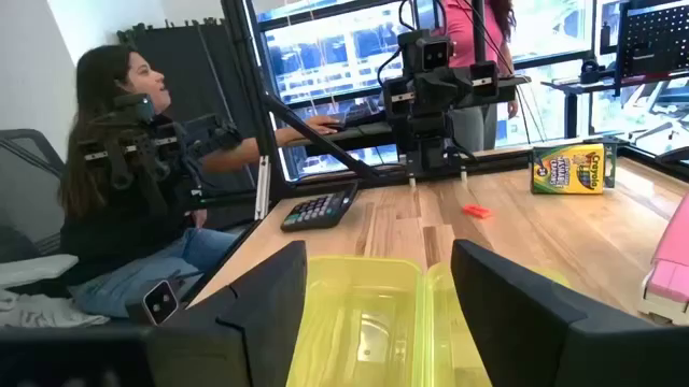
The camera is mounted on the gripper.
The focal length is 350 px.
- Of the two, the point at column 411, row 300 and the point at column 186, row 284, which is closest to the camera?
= point at column 411, row 300
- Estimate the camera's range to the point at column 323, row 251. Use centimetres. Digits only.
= 54.1
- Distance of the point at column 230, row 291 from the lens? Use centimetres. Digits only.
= 7.1
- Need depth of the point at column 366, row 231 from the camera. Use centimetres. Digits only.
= 58.1
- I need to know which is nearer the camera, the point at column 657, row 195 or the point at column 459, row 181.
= point at column 657, row 195
